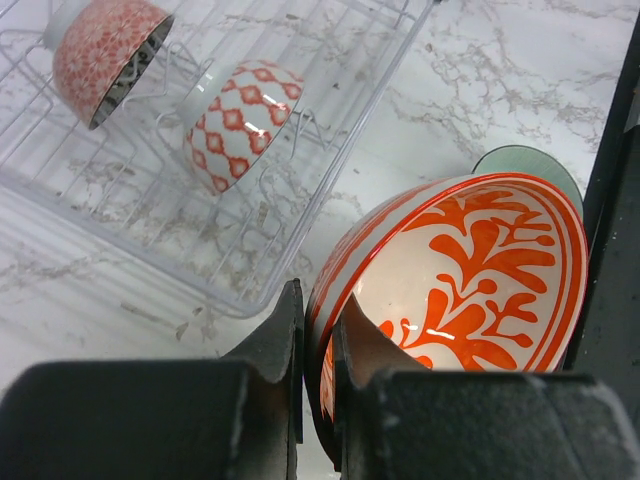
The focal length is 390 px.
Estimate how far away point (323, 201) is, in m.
0.38
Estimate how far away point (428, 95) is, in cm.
43.7
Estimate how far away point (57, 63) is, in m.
0.28
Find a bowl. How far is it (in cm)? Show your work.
Position in the image: (238, 105)
Endpoints: (190, 168), (272, 63)
Span in the image = √((272 - 190)² + (168 - 63)²) = 133 px
Actual span ≈ 9.7 cm
Depth = focal length · actual span / span in the image = 390 · 9.7 / 133 = 28.4 cm
